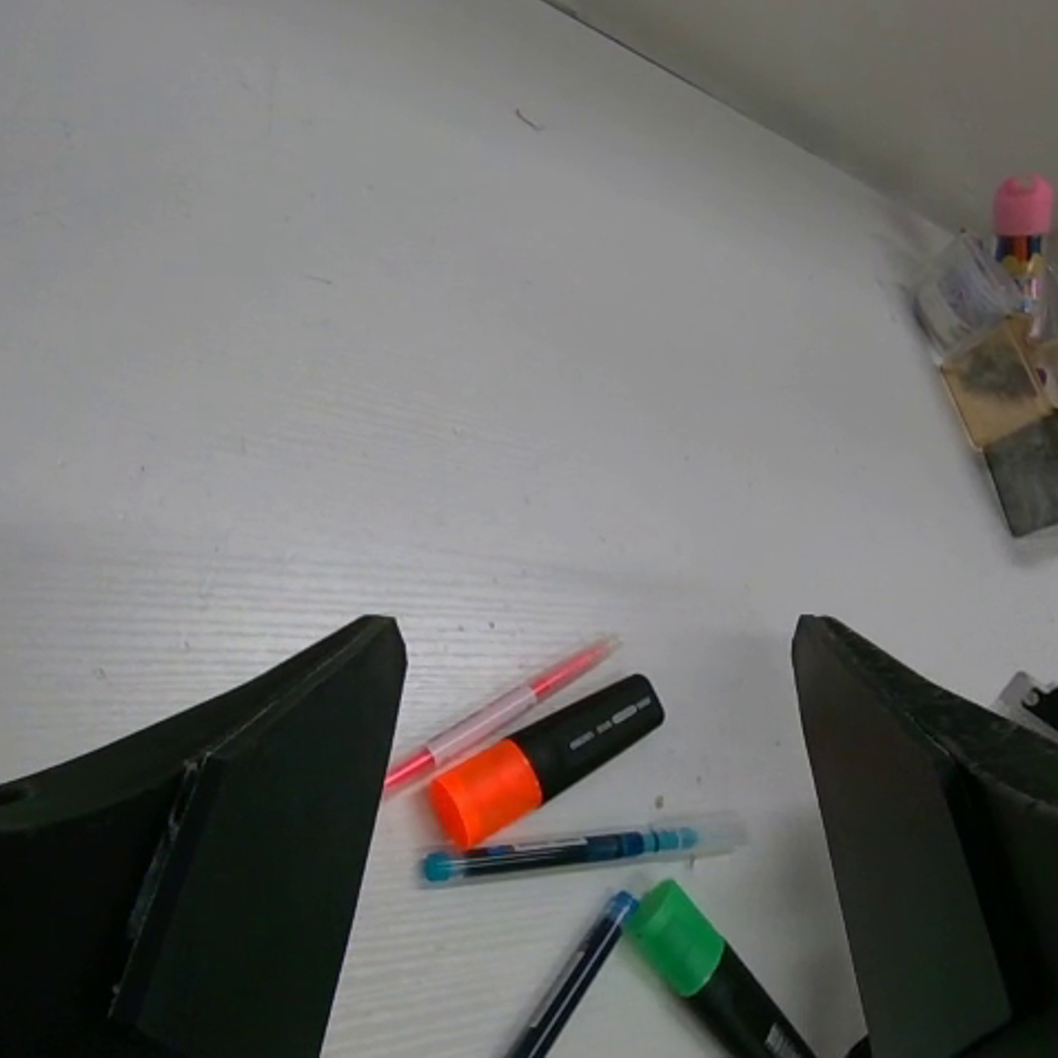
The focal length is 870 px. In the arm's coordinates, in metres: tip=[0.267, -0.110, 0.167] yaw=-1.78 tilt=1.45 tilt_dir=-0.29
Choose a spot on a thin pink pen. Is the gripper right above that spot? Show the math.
Thin pink pen: pixel (477, 726)
Spot straight below the gripper: (302, 815)
Error right in the picture: about 0.053 m
Error up in the picture: about 0.037 m
Picture right, in the arm's axes = (cos(yaw), sin(yaw)) = (cos(-1.78), sin(-1.78)) = (-0.208, -0.978)
Picture up, in the arm's axes = (-sin(yaw), cos(yaw)) = (0.978, -0.208)
Move = error right * picture right + error up * picture up = 0.053 * (-0.208, -0.978) + 0.037 * (0.978, -0.208) = (0.025, -0.060) m
New position = tip + move = (0.267, -0.110) + (0.025, -0.060) = (0.292, -0.170) m
Distance to move = sqrt(0.025^2 + (-0.060)^2) = 0.065 m
Lined up (within 0.02 m)? 0.065 >= 0.02, so no
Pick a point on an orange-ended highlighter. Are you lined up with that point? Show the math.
Orange-ended highlighter: pixel (517, 775)
Spot straight below the gripper: (302, 815)
Error right in the picture: about 0.064 m
Error up in the picture: about 0.019 m
Picture right, in the arm's axes = (cos(yaw), sin(yaw)) = (cos(-1.78), sin(-1.78)) = (-0.208, -0.978)
Picture up, in the arm's axes = (-sin(yaw), cos(yaw)) = (0.978, -0.208)
Move = error right * picture right + error up * picture up = 0.064 * (-0.208, -0.978) + 0.019 * (0.978, -0.208) = (0.005, -0.067) m
New position = tip + move = (0.267, -0.110) + (0.005, -0.067) = (0.272, -0.177) m
Distance to move = sqrt(0.005^2 + (-0.067)^2) = 0.067 m
Lined up (within 0.02 m)? 0.067 >= 0.02, so no
